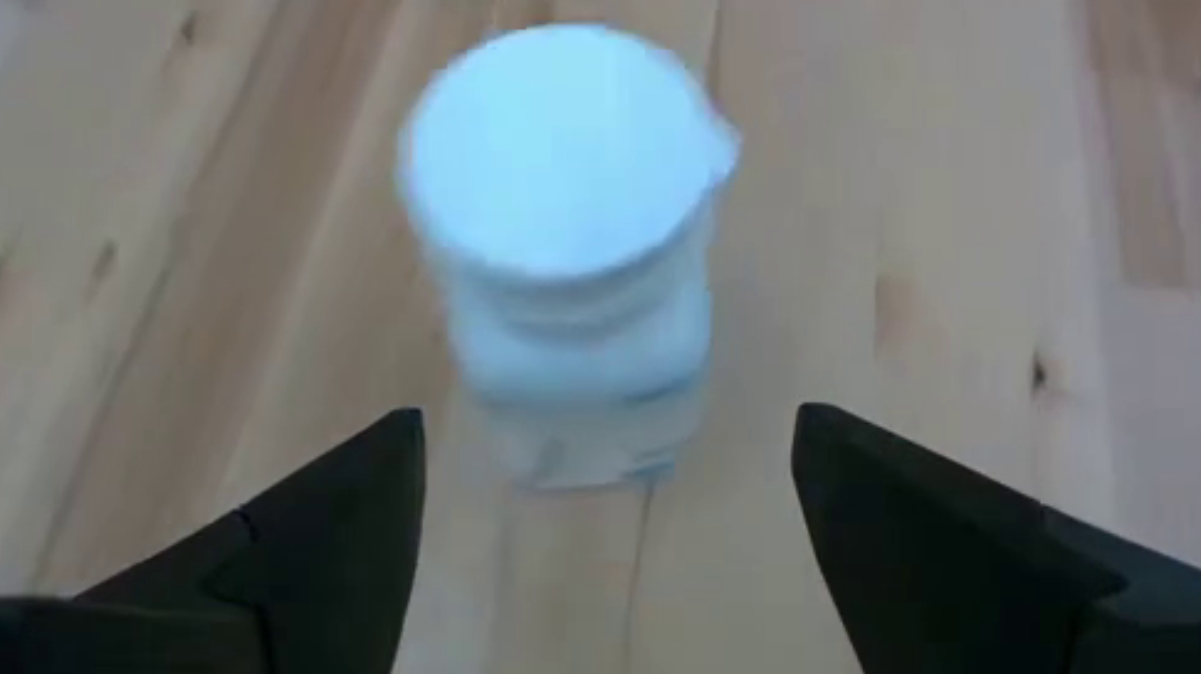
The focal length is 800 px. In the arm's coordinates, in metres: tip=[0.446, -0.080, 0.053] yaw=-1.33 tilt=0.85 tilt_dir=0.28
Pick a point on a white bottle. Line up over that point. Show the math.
White bottle: pixel (564, 245)
Spot straight below the gripper: (600, 535)
Gap right in the picture: about -0.005 m
Gap up in the picture: about 0.014 m
Picture right, in the arm's axes = (cos(yaw), sin(yaw)) = (cos(-1.33), sin(-1.33)) = (0.238, -0.971)
Picture up, in the arm's axes = (-sin(yaw), cos(yaw)) = (0.971, 0.238)
Move = gap right * picture right + gap up * picture up = -0.005 * (0.238, -0.971) + 0.014 * (0.971, 0.238) = (0.012, 0.008) m
Goal = tip + move = (0.446, -0.080) + (0.012, 0.008) = (0.458, -0.072) m
Distance to move = sqrt(0.012^2 + 0.008^2) = 0.014 m
Already lined up (within 0.02 m)? 0.014 < 0.02, so yes
